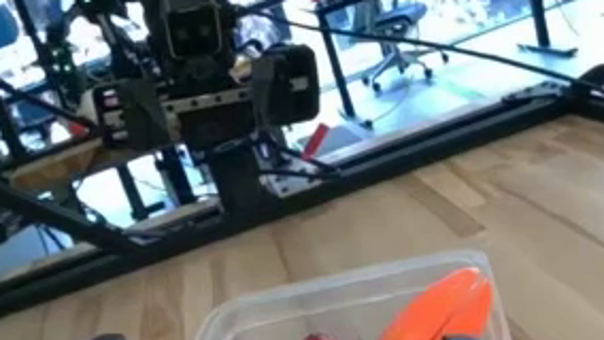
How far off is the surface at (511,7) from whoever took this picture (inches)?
168.5
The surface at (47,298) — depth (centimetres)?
75.7
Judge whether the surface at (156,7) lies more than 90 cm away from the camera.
nope
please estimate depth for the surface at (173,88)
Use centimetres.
57.7
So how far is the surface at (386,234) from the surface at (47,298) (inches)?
15.4
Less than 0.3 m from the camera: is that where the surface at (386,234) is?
nope
